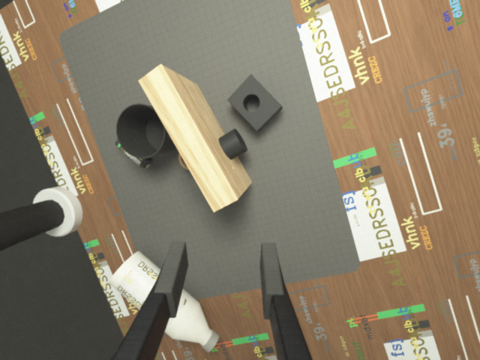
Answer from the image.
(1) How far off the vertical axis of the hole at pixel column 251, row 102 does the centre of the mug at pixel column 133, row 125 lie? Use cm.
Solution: 15
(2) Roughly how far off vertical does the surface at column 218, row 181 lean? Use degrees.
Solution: 90
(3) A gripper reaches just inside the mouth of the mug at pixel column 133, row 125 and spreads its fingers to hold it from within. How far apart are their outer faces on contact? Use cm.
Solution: 7
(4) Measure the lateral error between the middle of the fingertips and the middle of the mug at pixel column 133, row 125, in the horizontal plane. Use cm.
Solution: 18
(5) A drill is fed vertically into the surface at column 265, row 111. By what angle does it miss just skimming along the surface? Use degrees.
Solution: 90
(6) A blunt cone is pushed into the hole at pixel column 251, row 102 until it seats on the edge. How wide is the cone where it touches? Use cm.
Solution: 2
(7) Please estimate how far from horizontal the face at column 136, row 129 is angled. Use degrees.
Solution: 86
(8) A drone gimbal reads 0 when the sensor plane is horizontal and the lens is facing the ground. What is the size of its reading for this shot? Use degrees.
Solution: 15
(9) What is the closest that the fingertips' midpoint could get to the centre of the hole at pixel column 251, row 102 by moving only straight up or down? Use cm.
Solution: 12
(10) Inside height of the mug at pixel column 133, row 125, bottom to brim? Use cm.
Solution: 7
